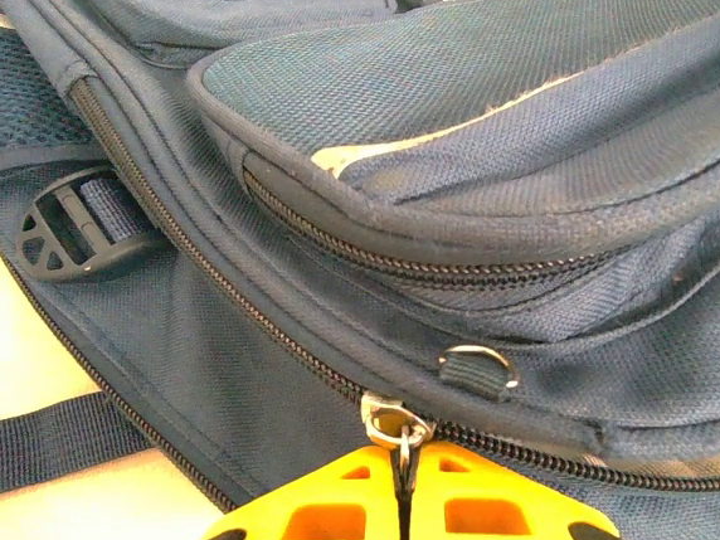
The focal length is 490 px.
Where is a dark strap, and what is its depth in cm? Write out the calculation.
Position in the image: (77, 434)
Opposite edges: (56, 405), (76, 471)
Apparent span = √((76 − 56)² + (471 − 405)²) = 69 px
Physical span ≈ 2.3 cm
Depth = focal length × physical span / apparent span = 490 × 2.3 / 69 = 16.3 cm
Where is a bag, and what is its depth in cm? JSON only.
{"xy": [309, 189], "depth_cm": 8.8}
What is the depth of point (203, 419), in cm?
13.5
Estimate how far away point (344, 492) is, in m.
0.07
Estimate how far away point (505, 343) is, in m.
0.09
